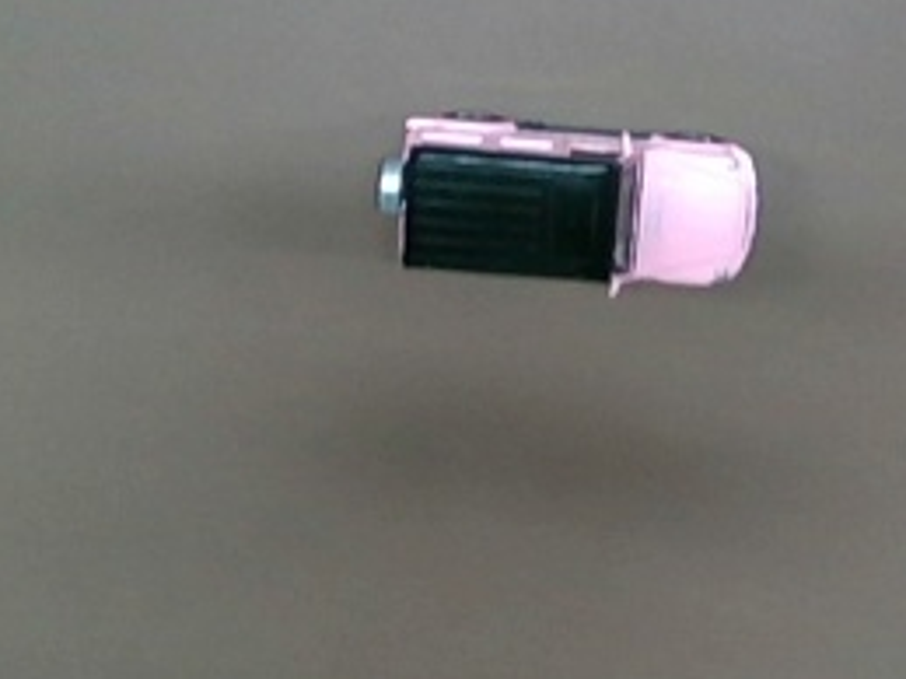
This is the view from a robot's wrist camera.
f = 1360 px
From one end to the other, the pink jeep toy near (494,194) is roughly 13 centimetres.
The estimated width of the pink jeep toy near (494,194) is 5 centimetres.
